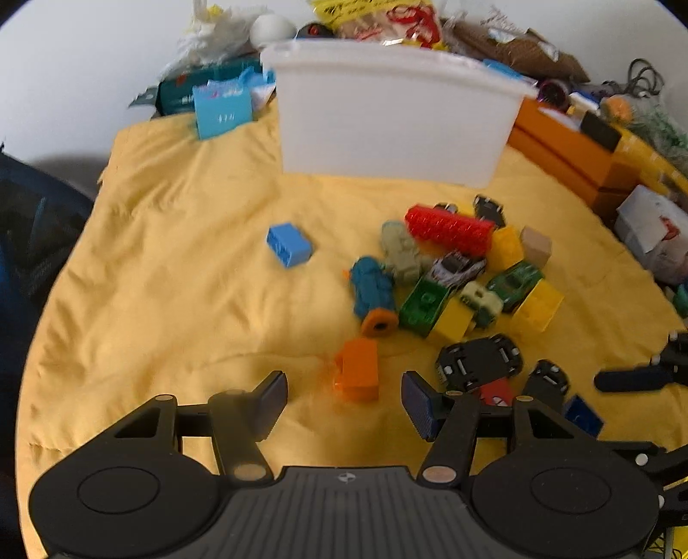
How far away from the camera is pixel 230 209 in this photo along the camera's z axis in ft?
0.857

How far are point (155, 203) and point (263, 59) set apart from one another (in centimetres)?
17.4

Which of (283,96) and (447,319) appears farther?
(283,96)

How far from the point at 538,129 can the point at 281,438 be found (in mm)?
549

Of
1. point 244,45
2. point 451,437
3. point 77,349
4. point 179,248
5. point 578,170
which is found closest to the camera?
point 451,437

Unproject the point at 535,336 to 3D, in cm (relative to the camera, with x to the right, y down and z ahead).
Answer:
(13.3, 2.2, 19.2)

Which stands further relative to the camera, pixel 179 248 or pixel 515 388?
pixel 179 248

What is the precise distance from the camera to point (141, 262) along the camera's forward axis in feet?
0.735

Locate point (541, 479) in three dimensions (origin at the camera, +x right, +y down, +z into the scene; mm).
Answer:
(43, 37, 51)

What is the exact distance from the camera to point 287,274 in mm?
226

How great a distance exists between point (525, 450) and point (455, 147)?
311mm

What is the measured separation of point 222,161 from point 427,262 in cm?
26.2

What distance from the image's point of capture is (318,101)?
0.242m

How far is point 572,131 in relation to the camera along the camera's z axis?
328mm

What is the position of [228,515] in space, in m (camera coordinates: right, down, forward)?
(-0.021, 0.039, 0.047)

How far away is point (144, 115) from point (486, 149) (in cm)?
76.5

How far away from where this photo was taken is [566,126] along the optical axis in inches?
13.24

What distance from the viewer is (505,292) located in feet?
0.723

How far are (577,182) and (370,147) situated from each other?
0.326 m

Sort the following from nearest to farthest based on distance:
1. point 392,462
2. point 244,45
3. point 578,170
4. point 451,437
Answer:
point 451,437
point 392,462
point 578,170
point 244,45

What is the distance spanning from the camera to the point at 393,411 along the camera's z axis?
0.549 feet

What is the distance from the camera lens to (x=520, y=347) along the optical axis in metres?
0.200
